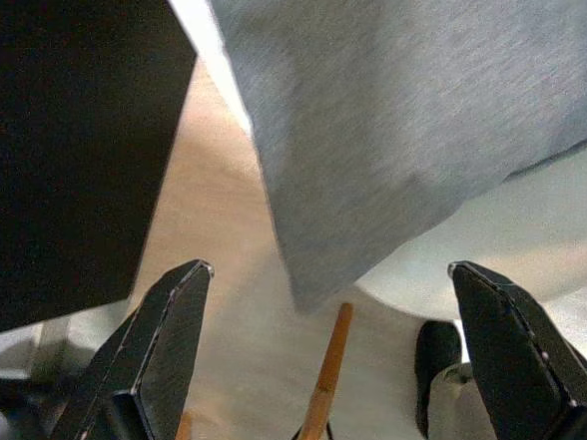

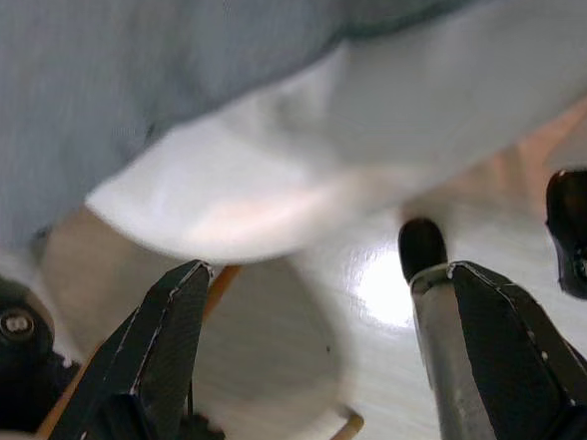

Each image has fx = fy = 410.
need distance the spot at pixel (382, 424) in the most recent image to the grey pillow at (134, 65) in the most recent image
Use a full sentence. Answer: Between the spot at pixel (382, 424) in the most recent image and the grey pillow at (134, 65) in the most recent image, the distance is 709 mm.
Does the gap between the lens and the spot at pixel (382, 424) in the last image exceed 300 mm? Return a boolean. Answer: True
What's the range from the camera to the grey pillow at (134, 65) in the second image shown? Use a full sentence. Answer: The camera's distance to the grey pillow at (134, 65) in the second image shown comes out to 153 mm.
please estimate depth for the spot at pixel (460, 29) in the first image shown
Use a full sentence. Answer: The photo places the spot at pixel (460, 29) in the first image shown at a depth of 149 mm.
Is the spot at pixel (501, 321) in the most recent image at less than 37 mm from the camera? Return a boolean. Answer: False
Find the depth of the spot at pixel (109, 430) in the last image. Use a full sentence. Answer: Looking through the camera, the spot at pixel (109, 430) in the last image is about 67 mm away.
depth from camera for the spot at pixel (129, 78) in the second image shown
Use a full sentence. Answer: The spot at pixel (129, 78) in the second image shown appears at a camera distance of 155 mm.
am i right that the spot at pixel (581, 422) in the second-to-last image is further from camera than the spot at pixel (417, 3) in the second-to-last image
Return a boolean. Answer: False
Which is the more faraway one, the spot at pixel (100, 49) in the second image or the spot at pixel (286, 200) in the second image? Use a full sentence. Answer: In terms of distance to the camera, between the spot at pixel (100, 49) in the second image and the spot at pixel (286, 200) in the second image the larger belongs to the spot at pixel (286, 200) in the second image.
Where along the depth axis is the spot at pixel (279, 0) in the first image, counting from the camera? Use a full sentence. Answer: The distance from the camera to the spot at pixel (279, 0) in the first image is 163 mm.
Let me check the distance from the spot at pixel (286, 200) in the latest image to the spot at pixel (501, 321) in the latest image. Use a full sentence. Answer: distance from the spot at pixel (286, 200) in the latest image to the spot at pixel (501, 321) in the latest image is roughly 141 mm
